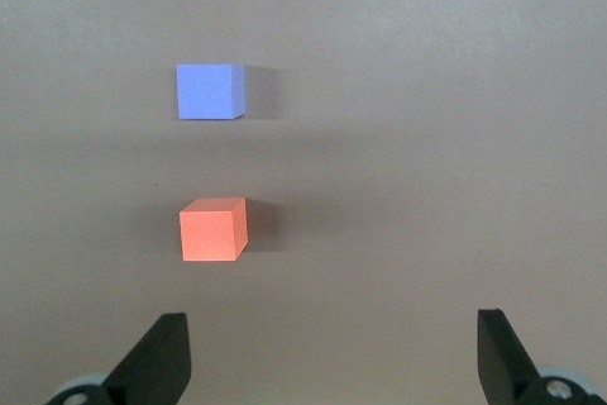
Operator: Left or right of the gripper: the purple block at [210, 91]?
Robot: I'm going with left.
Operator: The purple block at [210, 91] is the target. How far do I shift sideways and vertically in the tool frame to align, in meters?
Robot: Shift 0.156m left and 0.070m up.
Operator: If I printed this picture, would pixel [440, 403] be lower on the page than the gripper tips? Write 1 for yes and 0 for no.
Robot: 1.
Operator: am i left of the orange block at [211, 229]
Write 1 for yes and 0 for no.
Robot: 0
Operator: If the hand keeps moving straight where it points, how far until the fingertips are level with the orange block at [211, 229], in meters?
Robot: 0.394m.
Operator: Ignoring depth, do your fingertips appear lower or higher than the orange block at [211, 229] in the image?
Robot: In the image, the fingertips appear lower than the orange block at [211, 229].
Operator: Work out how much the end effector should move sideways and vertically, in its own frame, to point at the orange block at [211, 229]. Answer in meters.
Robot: It's 0.164m left and 0.088m down in the gripper's frame.
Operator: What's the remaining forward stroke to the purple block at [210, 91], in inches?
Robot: Roughly 15.1in ahead of the tips.
